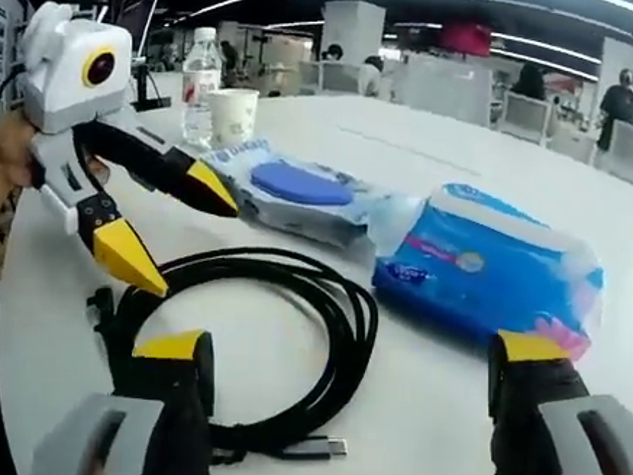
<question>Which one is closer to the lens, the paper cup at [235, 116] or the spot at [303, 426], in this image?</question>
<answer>the spot at [303, 426]</answer>
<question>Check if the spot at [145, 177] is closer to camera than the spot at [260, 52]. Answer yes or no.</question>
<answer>yes</answer>
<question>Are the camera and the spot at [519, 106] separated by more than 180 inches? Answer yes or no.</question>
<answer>no</answer>
